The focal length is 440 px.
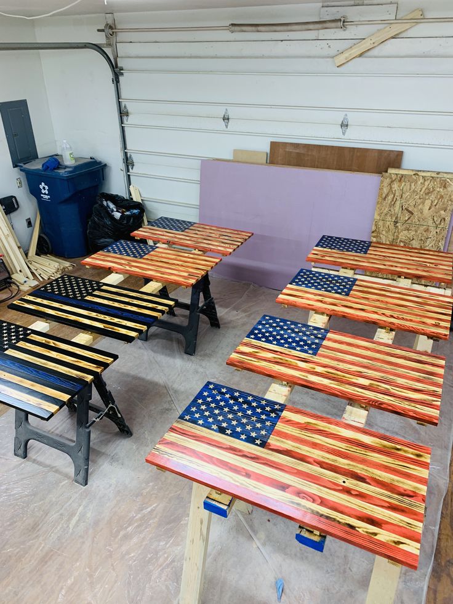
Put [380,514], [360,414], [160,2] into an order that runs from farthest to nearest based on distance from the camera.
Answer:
[160,2]
[360,414]
[380,514]

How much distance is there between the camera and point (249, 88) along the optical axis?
4.57m

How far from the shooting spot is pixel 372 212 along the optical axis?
433 cm

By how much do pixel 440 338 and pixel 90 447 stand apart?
231cm

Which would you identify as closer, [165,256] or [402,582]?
[402,582]

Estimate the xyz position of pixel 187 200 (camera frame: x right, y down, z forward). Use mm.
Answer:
(-485, -1261, 5438)

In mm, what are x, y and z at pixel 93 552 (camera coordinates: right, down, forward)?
(-680, 1284, 2244)

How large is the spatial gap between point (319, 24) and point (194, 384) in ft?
11.1

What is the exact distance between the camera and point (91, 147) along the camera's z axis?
18.9ft

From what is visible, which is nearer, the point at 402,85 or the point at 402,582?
the point at 402,582

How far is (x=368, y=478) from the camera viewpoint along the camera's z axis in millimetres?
1669

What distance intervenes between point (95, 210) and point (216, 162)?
162 cm

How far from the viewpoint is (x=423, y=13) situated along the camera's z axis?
3.69 metres

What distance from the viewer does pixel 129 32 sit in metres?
4.89

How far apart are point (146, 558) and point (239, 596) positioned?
0.50 metres

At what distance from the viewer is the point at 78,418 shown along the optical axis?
2.59 m

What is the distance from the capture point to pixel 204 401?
6.78ft

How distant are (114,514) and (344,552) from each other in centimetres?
126

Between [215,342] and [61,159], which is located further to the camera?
[61,159]

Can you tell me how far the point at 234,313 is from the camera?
4.51 metres

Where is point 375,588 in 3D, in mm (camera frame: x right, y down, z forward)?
(533, 1026, 1570)

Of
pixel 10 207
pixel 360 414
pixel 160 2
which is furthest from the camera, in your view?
pixel 10 207

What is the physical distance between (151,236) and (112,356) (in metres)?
1.81
